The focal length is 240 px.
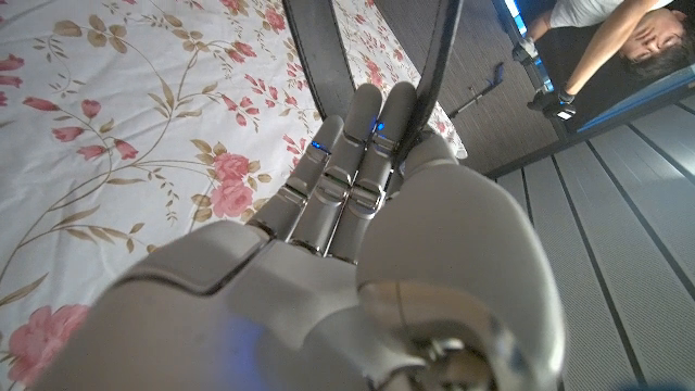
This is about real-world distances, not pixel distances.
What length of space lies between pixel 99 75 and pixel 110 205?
0.160 meters

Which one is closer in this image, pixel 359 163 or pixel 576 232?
pixel 359 163

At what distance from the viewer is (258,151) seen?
0.416 metres

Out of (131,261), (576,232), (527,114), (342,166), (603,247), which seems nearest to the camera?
(342,166)

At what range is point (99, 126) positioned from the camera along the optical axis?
0.288 metres

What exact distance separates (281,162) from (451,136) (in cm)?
84.8

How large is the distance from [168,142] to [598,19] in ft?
5.809

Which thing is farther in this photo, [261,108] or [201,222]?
[261,108]

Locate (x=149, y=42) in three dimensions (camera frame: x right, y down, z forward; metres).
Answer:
(-0.296, -0.217, 0.353)

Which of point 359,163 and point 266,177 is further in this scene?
point 266,177

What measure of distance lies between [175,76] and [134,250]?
0.243 m

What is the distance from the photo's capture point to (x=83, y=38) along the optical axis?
0.994ft

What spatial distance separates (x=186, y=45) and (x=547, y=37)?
1989 mm

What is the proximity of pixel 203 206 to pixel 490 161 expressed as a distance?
2202 mm

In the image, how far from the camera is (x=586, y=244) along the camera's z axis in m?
1.076

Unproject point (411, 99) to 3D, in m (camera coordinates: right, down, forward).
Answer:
(0.028, -0.046, 0.116)

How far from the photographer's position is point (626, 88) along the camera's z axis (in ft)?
4.938

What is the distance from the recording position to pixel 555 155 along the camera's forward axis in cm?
171.9

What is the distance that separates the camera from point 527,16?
4.726 ft

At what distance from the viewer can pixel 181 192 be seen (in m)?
0.322

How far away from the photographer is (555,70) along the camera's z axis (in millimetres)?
1567

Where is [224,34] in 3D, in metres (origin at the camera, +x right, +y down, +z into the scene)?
(-0.234, -0.288, 0.444)

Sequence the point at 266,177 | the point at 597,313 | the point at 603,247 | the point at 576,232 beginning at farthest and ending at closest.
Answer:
the point at 576,232 → the point at 603,247 → the point at 597,313 → the point at 266,177
